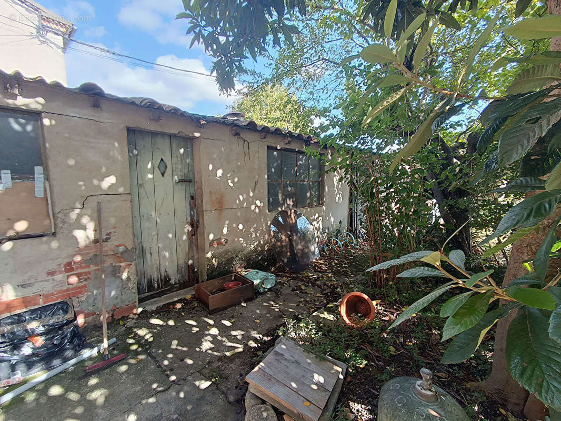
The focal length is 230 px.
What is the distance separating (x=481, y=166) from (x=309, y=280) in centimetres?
309

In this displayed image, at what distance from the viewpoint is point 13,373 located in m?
2.08

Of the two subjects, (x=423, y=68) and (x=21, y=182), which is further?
(x=423, y=68)

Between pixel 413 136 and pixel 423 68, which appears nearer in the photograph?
pixel 413 136

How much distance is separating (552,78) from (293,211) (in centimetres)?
446

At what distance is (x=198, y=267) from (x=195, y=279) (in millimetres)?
213

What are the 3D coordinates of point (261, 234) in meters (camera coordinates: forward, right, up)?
(4.74, -0.39, -0.50)

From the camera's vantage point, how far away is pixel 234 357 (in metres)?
2.45

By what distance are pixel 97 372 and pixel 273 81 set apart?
6.58 m

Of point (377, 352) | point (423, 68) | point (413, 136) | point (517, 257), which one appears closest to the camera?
point (413, 136)

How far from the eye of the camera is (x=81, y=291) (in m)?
2.72

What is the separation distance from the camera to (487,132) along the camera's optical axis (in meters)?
0.87

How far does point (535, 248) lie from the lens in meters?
1.50

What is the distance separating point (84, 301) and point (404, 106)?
13.7ft

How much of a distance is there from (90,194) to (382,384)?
366cm

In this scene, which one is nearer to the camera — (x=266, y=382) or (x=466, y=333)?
(x=466, y=333)

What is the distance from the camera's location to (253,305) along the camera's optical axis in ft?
11.3

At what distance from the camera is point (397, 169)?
9.90ft

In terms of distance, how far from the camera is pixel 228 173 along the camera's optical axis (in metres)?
4.12

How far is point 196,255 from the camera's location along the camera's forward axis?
397 cm

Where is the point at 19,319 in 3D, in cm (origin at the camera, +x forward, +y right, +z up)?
(228, -257, -108)

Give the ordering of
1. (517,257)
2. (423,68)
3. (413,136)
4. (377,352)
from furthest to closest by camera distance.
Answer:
(423,68), (377,352), (517,257), (413,136)

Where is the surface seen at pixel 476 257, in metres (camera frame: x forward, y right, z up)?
(4.26, 3.60, -0.87)
